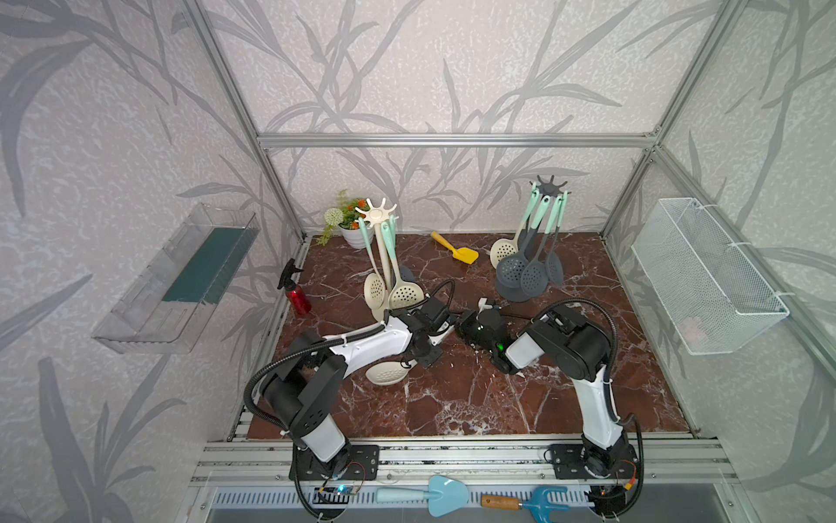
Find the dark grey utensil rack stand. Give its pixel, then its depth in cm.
(551, 188), 77.2 cm
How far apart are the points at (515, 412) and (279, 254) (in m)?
0.918
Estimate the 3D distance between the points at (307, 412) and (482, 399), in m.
0.523
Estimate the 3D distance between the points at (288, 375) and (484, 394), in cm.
54.6
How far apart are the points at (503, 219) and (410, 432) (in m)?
0.795
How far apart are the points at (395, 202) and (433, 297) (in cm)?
53.0
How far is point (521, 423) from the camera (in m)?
0.808
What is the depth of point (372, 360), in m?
0.563
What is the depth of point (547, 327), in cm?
59.6
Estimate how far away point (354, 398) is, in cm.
84.9
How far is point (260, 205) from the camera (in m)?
1.017
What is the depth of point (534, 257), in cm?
88.3
